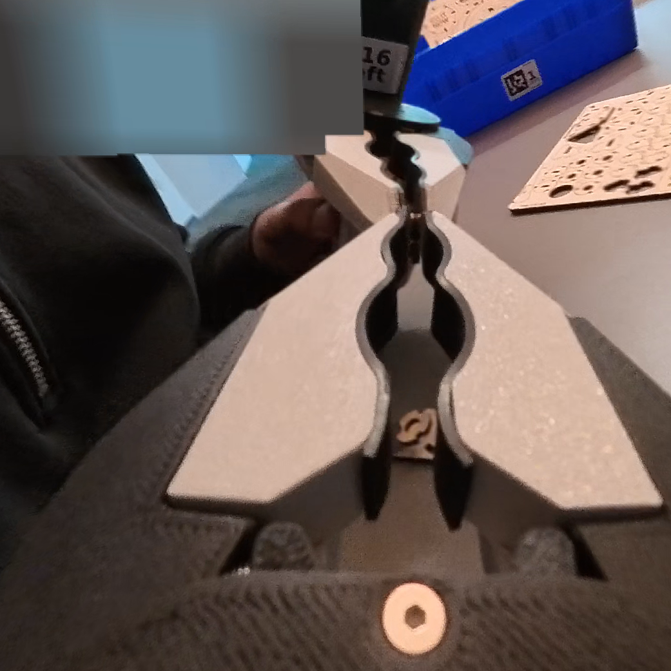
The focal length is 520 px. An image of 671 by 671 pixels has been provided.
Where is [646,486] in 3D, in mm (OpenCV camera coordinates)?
(40, 19, 64)

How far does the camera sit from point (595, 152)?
35.1 centimetres

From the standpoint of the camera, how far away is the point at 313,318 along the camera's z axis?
3.76 inches

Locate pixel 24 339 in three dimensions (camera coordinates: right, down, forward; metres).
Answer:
(-0.125, -0.002, 0.241)

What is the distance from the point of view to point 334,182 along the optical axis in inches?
7.28

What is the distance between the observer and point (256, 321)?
97mm

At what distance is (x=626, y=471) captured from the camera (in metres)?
0.066

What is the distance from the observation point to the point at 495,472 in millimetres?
69

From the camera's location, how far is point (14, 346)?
237mm

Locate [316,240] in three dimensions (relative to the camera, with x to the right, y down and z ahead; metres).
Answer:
(-0.008, -0.055, 0.288)

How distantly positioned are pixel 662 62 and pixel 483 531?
53.3 centimetres

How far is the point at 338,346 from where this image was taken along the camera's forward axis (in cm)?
8.9

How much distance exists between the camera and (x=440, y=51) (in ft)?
1.594
